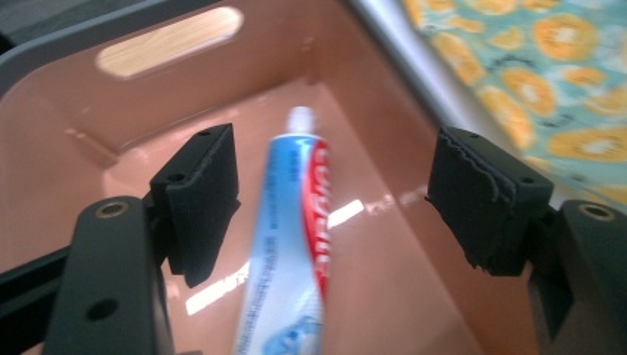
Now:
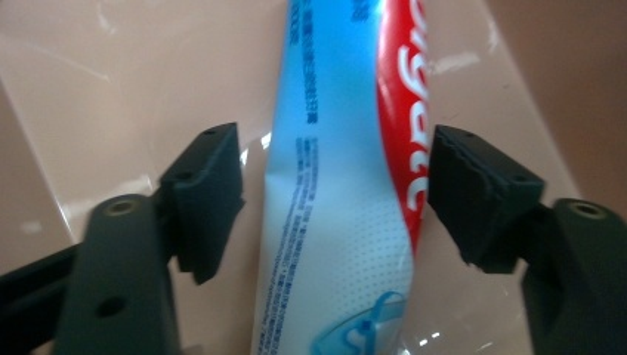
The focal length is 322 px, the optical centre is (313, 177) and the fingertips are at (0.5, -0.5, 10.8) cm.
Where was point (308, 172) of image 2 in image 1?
[272, 255]
